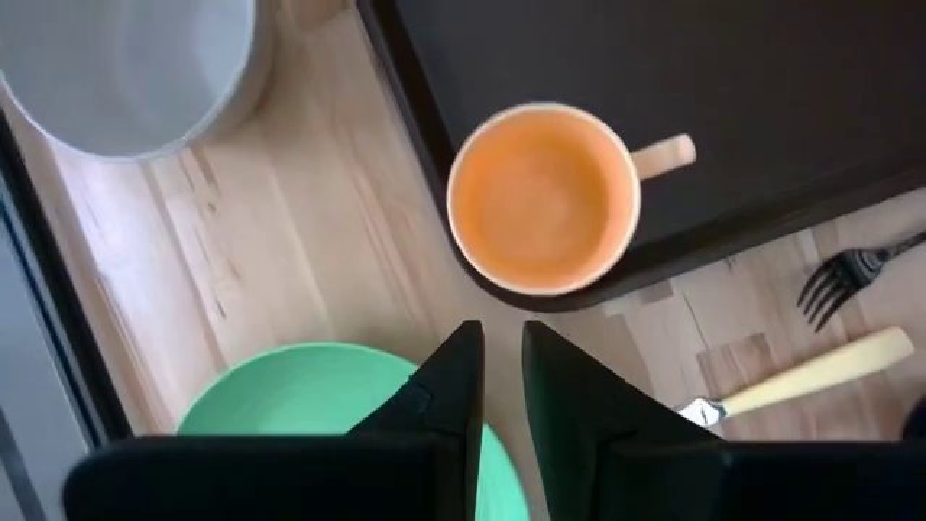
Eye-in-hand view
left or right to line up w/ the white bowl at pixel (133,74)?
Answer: Left
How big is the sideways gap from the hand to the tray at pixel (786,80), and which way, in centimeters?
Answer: Right by 17.9 cm
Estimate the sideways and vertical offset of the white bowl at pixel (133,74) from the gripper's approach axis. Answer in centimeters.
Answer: Left by 24.6 cm, then up by 7.0 cm
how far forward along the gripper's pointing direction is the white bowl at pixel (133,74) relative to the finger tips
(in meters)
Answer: 0.256 m
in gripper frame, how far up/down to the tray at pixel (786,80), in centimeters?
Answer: Up by 6.4 cm
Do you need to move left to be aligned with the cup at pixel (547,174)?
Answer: Nope
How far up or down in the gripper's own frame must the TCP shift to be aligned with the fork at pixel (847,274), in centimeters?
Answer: Down by 4.5 cm
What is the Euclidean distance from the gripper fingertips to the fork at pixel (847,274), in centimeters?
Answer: 27.6 cm
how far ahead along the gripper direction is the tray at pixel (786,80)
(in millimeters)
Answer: 200 mm
